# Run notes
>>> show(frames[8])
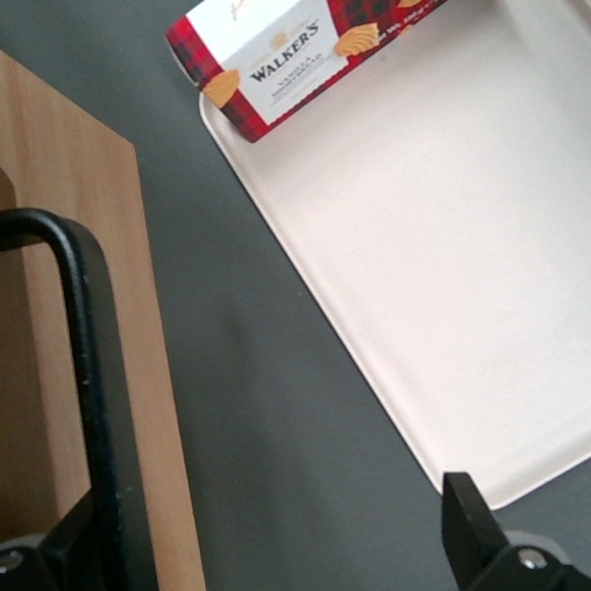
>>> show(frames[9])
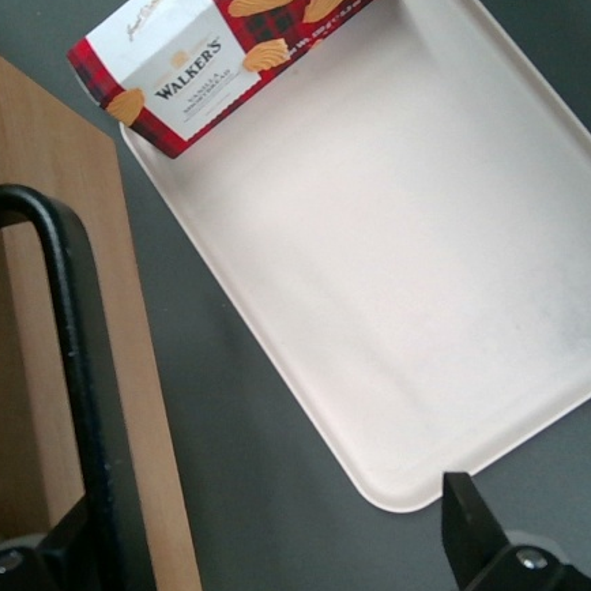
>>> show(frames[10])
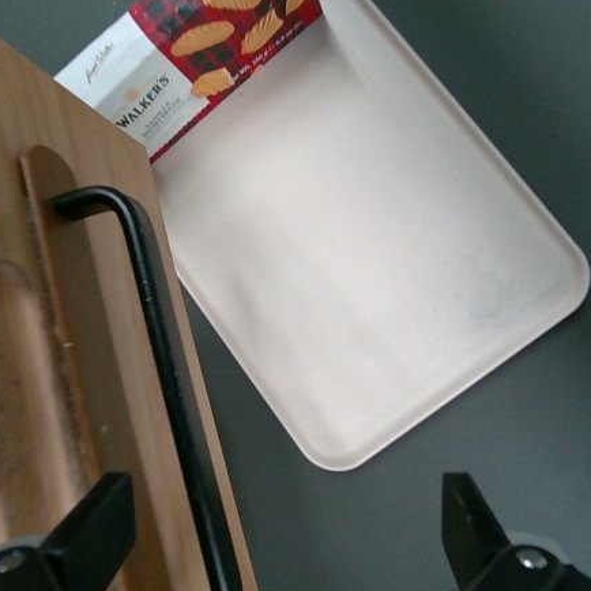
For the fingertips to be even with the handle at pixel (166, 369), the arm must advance 2.8 cm.
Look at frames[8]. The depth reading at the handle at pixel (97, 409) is 12.0 cm.
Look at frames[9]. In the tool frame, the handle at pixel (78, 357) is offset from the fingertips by 4.5 cm left, 4.4 cm up and 2.9 cm back.
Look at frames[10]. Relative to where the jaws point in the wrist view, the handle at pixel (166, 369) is 2.7 cm up.
